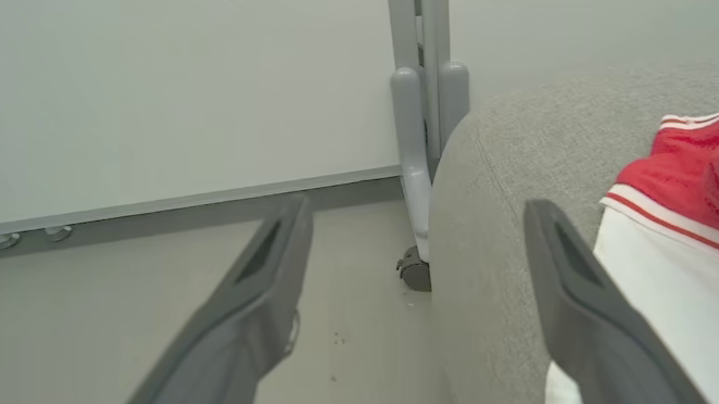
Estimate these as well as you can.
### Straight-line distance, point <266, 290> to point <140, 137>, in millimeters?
743 millimeters

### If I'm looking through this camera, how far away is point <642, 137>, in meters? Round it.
0.32 meters

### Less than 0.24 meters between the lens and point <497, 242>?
No

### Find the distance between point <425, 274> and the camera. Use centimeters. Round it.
69 centimeters

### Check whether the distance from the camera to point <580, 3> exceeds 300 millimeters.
Yes

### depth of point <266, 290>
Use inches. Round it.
3 inches

